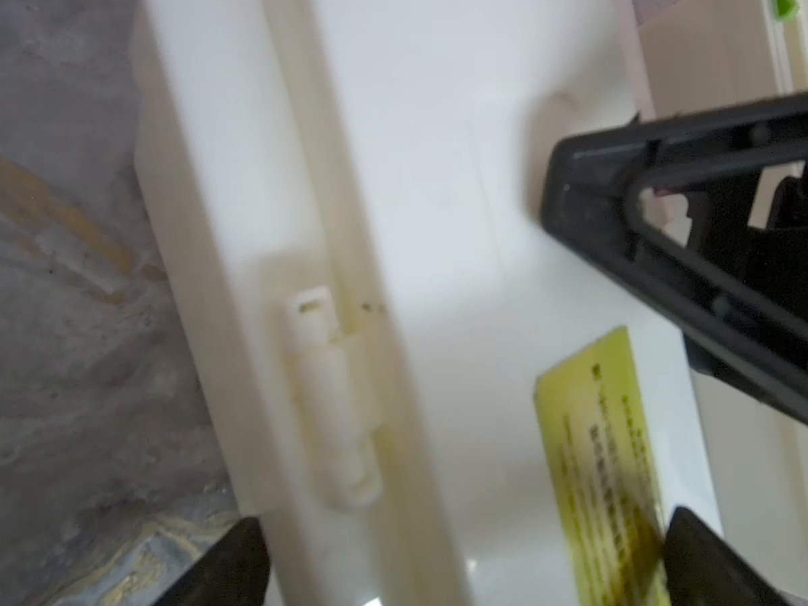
Is the arm lined up on the yellow-green label @ <589, 392>, give or take 0.02 metres? Yes or no? -> No
Is the yellow-green label @ <589, 392> still farther away than 0.02 metres along the line the tool tip is pointing? Yes or no? -> No
